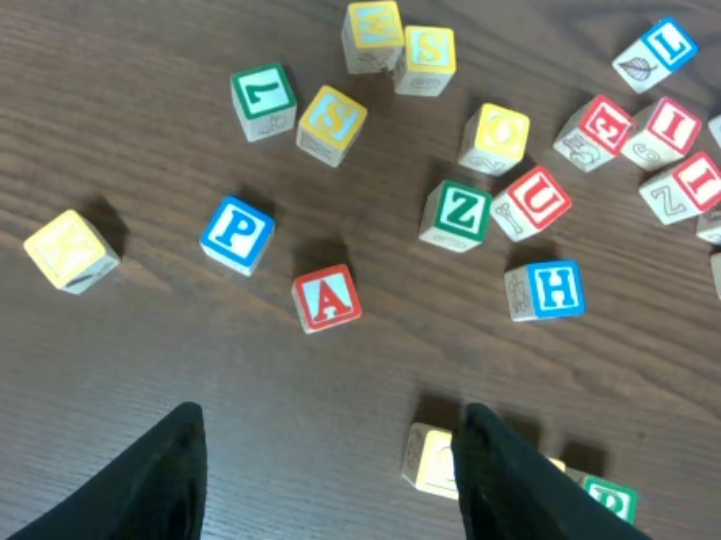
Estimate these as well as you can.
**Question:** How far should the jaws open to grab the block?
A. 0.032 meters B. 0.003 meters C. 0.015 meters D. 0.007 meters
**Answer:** A. 0.032 meters

